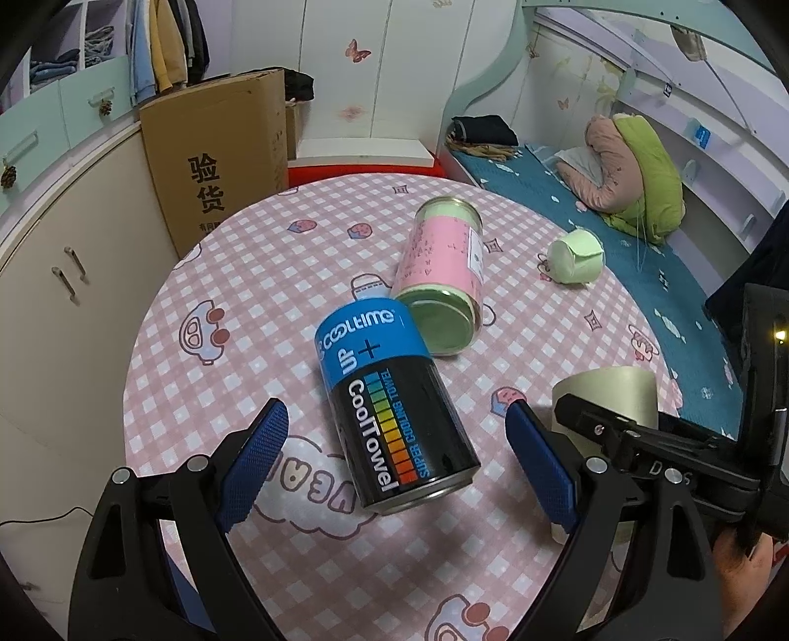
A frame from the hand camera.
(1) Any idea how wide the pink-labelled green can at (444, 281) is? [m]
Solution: 0.065
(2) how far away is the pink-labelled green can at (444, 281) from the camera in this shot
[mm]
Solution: 194
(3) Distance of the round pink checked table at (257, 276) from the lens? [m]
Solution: 0.272
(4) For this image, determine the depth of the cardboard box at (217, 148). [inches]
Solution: 28.2
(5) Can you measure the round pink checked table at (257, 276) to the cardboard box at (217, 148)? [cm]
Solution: 78.3
